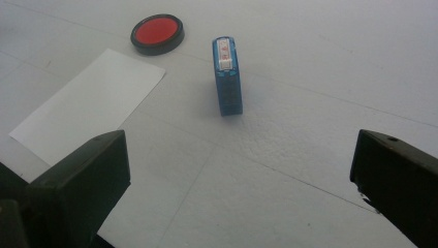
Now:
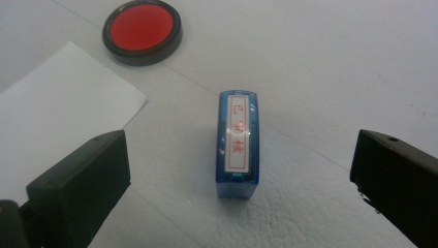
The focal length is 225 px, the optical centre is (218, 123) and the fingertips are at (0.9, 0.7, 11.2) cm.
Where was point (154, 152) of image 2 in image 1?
[175, 99]
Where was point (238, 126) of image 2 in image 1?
[225, 57]
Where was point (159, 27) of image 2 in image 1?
[168, 28]
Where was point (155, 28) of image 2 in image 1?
[166, 29]
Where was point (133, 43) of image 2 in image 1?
[152, 40]
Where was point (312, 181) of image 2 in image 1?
[282, 98]
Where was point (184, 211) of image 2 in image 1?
[199, 127]
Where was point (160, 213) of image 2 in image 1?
[184, 131]
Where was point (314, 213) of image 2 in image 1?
[286, 114]
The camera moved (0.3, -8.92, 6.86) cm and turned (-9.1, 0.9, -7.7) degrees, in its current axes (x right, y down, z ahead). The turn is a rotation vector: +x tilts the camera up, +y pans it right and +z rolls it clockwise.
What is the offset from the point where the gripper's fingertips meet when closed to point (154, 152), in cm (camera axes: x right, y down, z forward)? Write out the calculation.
In image 1: (175, 99)
Lens distortion: small
Corrected for the turn = (175, 99) rotated by (9.1, -0.9, 7.7) degrees = (176, 56)
Disparity in y = 56 - 152 = -96 px
Pixels from centre = 56 - 123 = -67 px
Depth = (focal length * move down - pixels from centre * move ahead) / disparity = (225 * (-8.92) - (-67) * 6.86) / (-96) = (-2007 - (-459.62)) / (-96) = -1547.38 / (-96) = 16.1 cm
Right of the camera = (x - centre x) * depth / focal length = (154 - 218) * 16.1 / 225 = -4.6 cm
Down from the camera = (y - centre y) * depth / focal length = (152 - 123) * 16.1 / 225 = 2.1 cm
From the fingertips = (right, down, depth) - fingertips = (-4.6, 2.1, 16.1) - (0.9, 0.7, 11.2) = (-5.5, 1.4, 4.9) cm
Would the fingertips close on that exact spot? no
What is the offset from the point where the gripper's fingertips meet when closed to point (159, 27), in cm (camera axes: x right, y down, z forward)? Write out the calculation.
In image 1: (168, 28)
Lens distortion: small
Corrected for the turn = (168, 28) rotated by (9.1, -0.9, 7.7) degrees = (177, -25)
Disparity in y = -25 - 27 = -52 px
Pixels from centre = -25 - 123 = -148 px
Depth = (focal length * move down - pixels from centre * move ahead) / disparity = (225 * (-8.92) - (-148) * 6.86) / (-52) = (-2007 - (-1015.28)) / (-52) = -991.72 / (-52) = 19.1 cm
Right of the camera = (x - centre x) * depth / focal length = (159 - 218) * 19.1 / 225 = -5.0 cm
Down from the camera = (y - centre y) * depth / focal length = (27 - 123) * 19.1 / 225 = -8.1 cm
From the fingertips = (right, down, depth) - fingertips = (-5.0, -8.1, 19.1) - (0.9, 0.7, 11.2) = (-5.9, -8.8, 7.9) cm
Would the fingertips close on that exact spot? no
